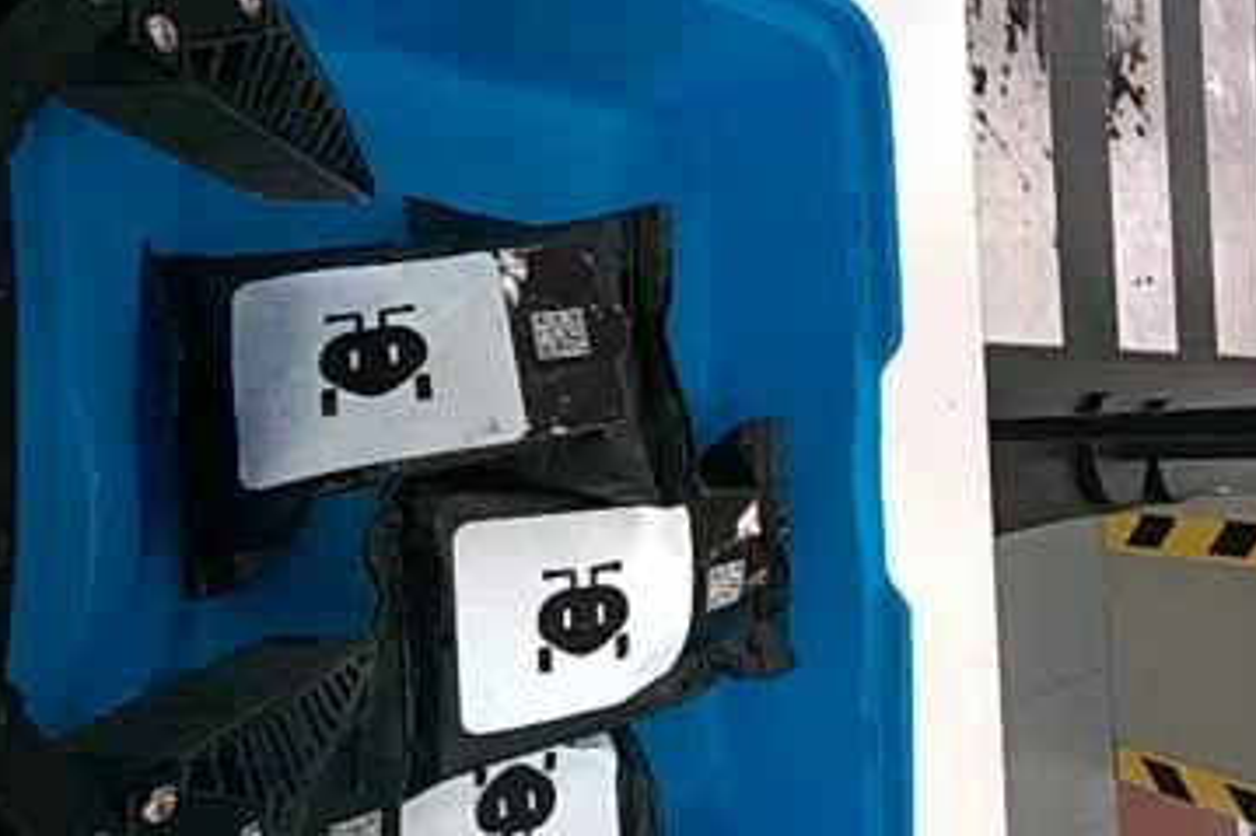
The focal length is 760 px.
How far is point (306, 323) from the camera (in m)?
0.181
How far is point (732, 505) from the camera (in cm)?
22.7
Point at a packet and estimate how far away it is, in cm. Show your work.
Location: (376, 365)
Endpoints: (177, 426), (637, 381)
Apparent size = sqrt((637 - 177)^2 + (426 - 381)^2) = 462 px
Real size: about 11.1 cm
Distance = focal length * real size / apparent size = 760 * 11.1 / 462 = 18.3 cm
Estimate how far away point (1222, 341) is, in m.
2.584
